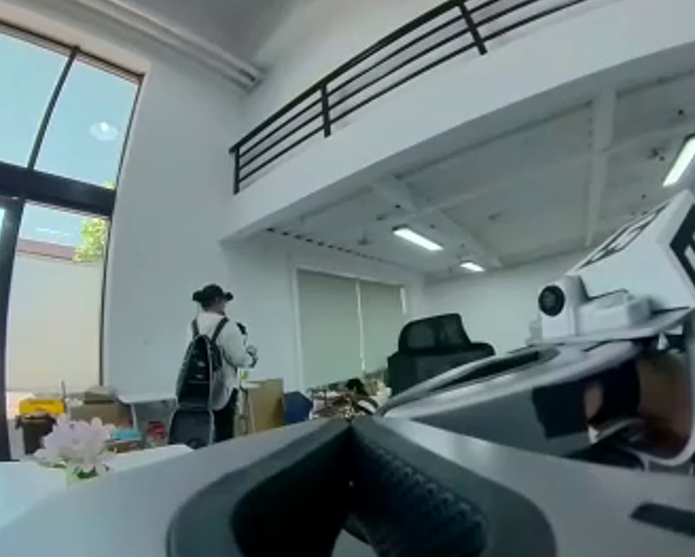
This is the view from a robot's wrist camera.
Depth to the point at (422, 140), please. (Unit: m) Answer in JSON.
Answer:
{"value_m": 2.13}
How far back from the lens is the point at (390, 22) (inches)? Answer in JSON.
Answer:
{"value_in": 101}
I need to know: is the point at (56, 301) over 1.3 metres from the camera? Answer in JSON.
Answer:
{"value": true}
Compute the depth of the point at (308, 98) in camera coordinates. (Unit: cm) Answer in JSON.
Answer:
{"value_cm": 312}
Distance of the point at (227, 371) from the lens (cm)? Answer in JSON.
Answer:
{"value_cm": 208}
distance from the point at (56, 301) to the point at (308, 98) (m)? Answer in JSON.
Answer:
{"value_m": 3.25}
